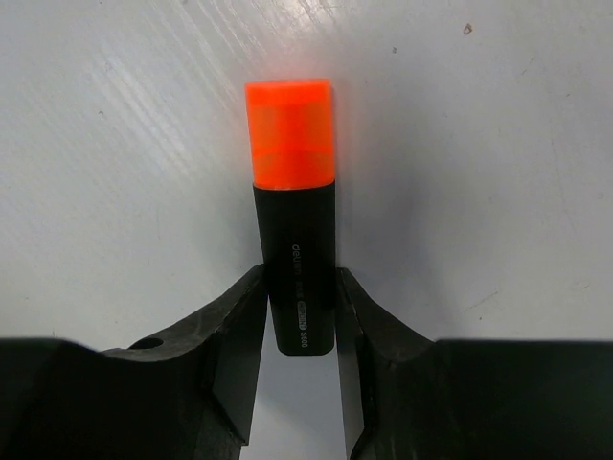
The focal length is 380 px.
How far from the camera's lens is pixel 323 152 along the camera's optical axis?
0.120 meters

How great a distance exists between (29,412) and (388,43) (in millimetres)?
123

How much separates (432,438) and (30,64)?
0.507 feet

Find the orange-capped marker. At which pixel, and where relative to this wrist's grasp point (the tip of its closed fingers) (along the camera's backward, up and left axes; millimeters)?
(292, 172), offset (31, 36, 1)

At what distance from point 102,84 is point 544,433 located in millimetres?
145

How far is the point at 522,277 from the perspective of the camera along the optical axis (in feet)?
0.488

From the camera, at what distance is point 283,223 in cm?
12.6

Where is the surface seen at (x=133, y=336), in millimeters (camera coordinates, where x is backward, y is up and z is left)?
(-165, -48, 80)

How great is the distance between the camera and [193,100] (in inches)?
4.93

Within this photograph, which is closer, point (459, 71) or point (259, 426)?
point (459, 71)

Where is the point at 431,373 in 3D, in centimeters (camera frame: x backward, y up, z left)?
(-3.6, -1.4, -1.1)

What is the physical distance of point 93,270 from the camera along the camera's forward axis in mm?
152

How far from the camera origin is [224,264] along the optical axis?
0.490 ft

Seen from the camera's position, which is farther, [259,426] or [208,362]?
[259,426]

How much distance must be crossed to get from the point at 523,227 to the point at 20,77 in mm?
184

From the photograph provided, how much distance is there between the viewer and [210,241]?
0.477ft

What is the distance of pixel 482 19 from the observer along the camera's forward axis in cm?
11.4

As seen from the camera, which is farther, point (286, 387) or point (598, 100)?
point (286, 387)
